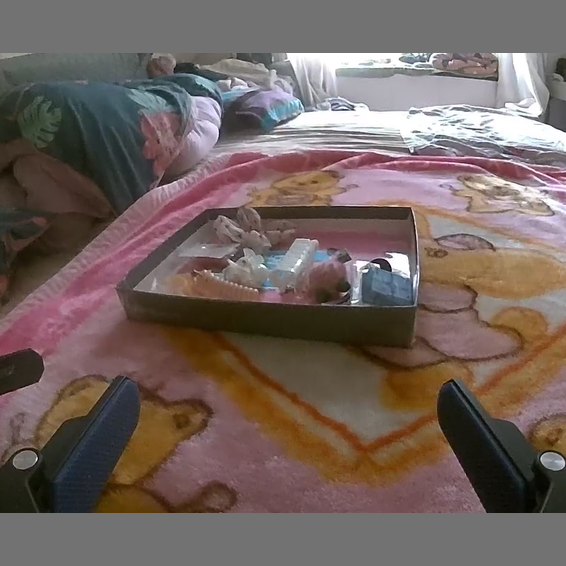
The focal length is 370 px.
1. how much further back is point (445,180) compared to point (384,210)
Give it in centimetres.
17.6
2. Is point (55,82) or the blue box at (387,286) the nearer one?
blue box at (387,286)
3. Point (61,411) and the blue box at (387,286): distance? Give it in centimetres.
29.5
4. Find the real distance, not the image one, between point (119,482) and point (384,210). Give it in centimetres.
42.2
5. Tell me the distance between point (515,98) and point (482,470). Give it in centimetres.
305.1
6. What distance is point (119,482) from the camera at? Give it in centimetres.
20.0
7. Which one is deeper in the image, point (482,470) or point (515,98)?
point (515,98)
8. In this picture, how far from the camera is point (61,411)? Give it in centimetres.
25.8
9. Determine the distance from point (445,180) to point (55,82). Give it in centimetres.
76.3
